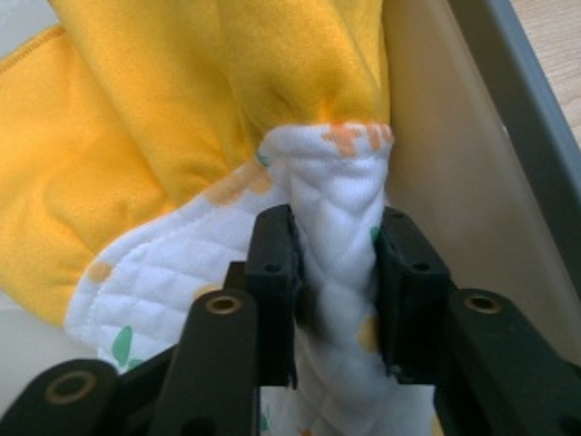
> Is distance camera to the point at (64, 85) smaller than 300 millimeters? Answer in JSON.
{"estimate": true}
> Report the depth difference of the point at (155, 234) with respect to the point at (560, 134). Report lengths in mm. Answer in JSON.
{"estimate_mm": 33}
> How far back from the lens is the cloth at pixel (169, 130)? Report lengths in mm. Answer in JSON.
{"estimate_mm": 104}
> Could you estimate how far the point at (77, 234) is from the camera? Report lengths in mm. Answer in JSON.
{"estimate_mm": 118}
